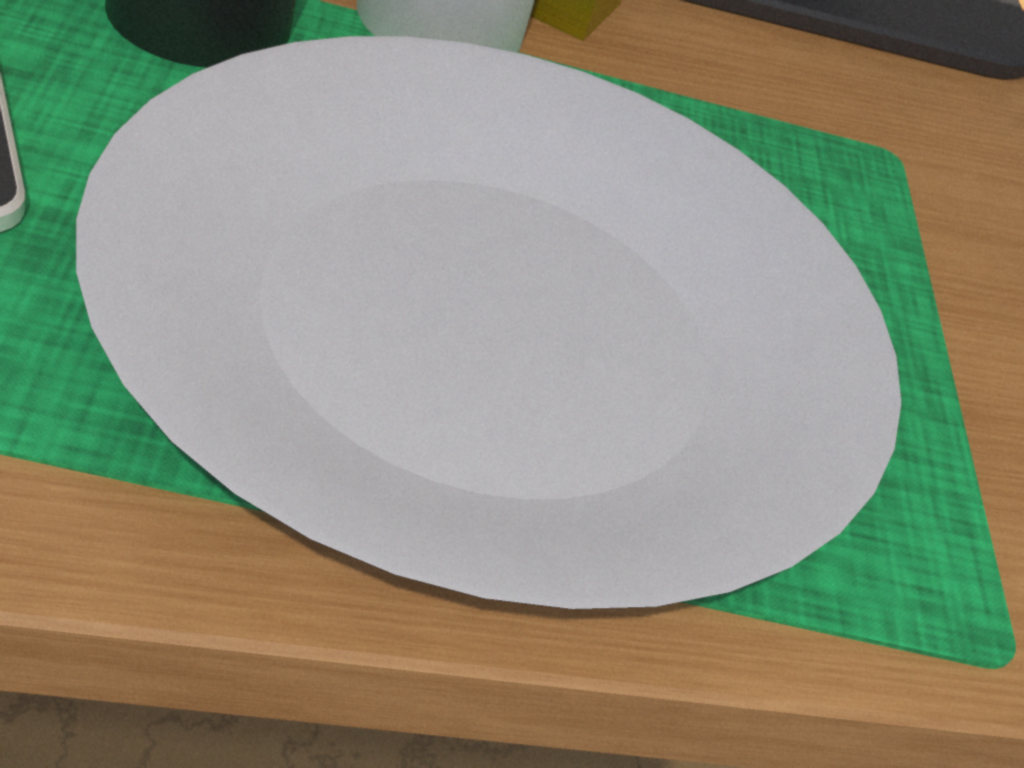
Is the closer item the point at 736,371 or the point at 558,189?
the point at 736,371

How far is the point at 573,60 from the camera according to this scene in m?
0.51

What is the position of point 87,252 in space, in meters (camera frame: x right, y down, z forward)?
(-0.101, -0.031, 0.338)

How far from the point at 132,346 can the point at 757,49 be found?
31.5 centimetres

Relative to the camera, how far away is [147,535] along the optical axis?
1.037 ft

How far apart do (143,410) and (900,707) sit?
19.3cm

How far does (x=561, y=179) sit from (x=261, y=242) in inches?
4.00

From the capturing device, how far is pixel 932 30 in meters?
0.58

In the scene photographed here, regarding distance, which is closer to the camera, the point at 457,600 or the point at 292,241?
the point at 457,600

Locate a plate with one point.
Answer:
(487, 322)

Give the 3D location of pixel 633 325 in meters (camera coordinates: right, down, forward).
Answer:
(0.034, -0.017, 0.402)

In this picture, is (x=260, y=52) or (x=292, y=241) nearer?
(x=292, y=241)

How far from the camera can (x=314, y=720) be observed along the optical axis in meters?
0.32

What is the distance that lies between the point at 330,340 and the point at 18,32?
6.21 inches

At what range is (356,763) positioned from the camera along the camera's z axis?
3.414ft

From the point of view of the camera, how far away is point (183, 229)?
370mm

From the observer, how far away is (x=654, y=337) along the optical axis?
0.40 meters

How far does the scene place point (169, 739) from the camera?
101.7 cm
